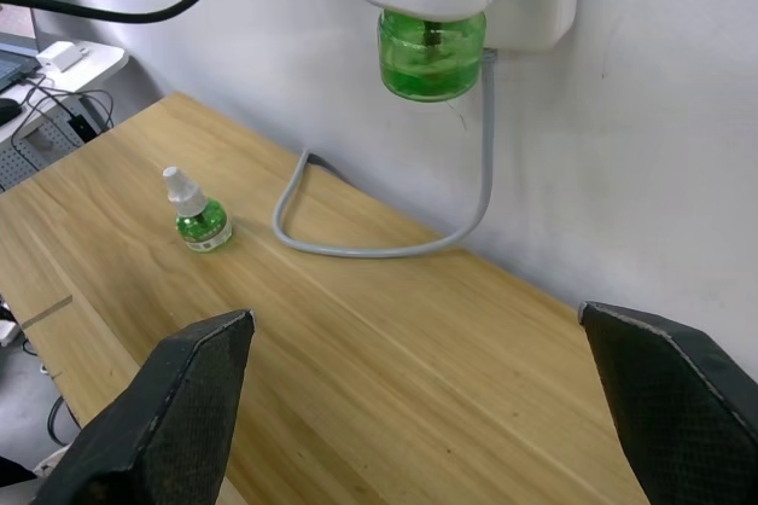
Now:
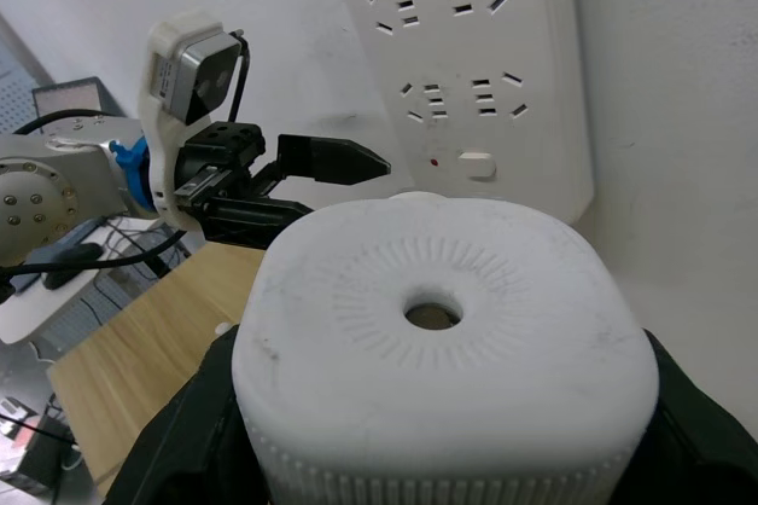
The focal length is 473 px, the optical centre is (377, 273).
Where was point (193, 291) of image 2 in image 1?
[133, 151]
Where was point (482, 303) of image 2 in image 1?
out of view
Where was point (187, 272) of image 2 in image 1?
[126, 134]
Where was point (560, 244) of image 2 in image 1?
moved
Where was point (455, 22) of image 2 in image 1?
out of view
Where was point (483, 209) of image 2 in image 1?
moved
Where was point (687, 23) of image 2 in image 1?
out of view
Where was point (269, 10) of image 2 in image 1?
out of view
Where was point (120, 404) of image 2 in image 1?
[48, 256]
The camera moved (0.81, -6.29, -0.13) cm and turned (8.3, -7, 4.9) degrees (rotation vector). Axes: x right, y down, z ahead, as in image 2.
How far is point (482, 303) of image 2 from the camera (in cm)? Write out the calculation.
In image 1: out of view, so can't triangulate
Estimated depth: about 7.1 cm
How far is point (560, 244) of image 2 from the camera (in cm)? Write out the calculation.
In image 1: it moved, so can't triangulate
Estimated depth: about 7.7 cm
